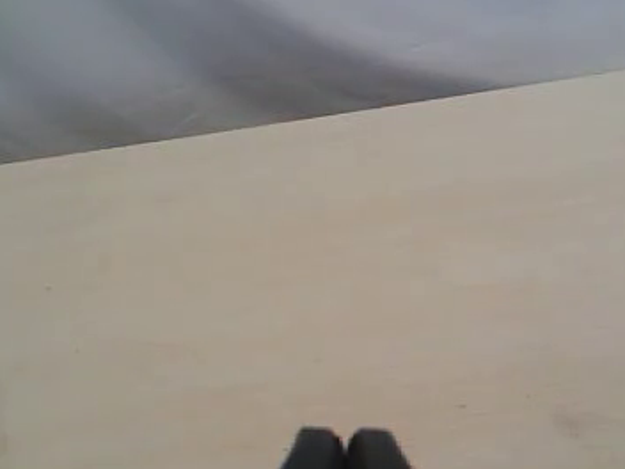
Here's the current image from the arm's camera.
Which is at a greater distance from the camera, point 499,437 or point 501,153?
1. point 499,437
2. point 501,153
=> 2. point 501,153
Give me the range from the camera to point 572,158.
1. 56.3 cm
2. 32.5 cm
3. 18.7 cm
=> 1. 56.3 cm
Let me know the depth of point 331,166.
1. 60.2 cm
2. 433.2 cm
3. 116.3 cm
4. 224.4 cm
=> 1. 60.2 cm
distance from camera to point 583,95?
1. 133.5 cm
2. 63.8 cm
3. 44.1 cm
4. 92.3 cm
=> 2. 63.8 cm
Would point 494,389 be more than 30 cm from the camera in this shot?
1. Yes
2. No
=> 1. Yes
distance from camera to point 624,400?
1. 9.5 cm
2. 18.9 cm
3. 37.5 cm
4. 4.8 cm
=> 3. 37.5 cm
